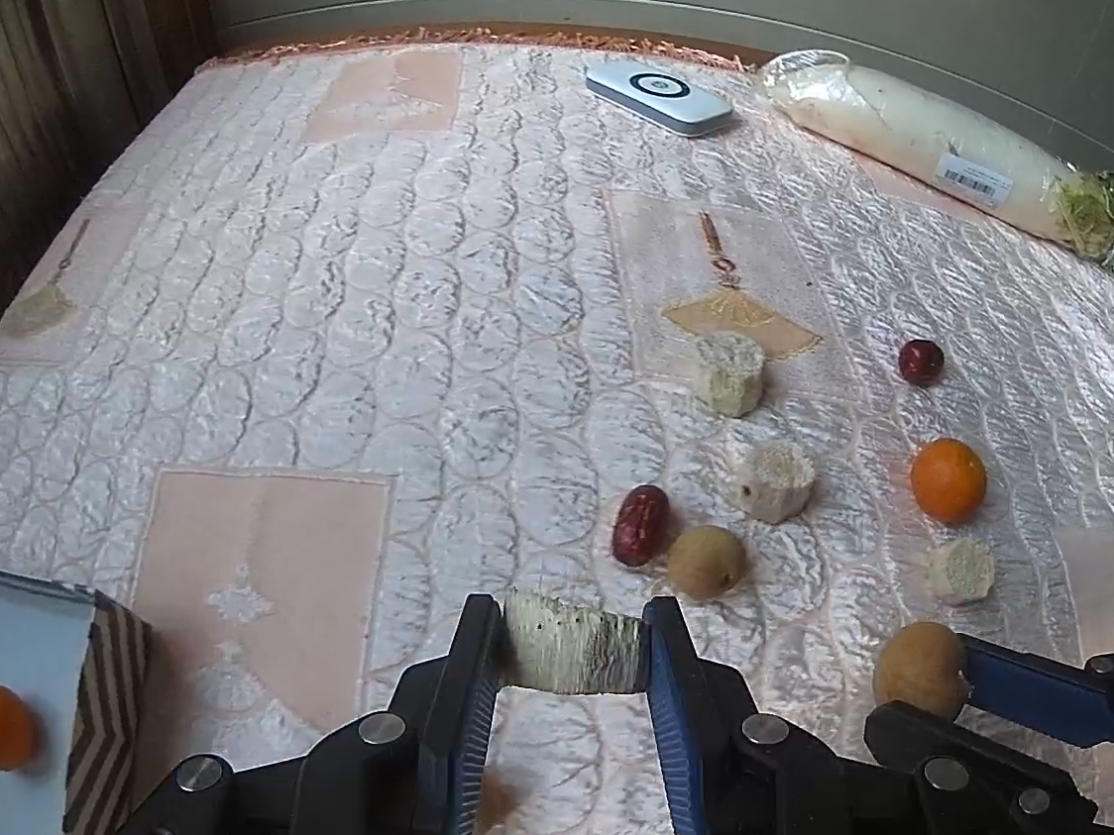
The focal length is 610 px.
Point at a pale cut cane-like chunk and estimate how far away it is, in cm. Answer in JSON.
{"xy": [572, 645], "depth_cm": 10.4}
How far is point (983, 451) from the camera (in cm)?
24.3
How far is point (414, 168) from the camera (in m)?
0.313
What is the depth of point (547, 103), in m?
0.362
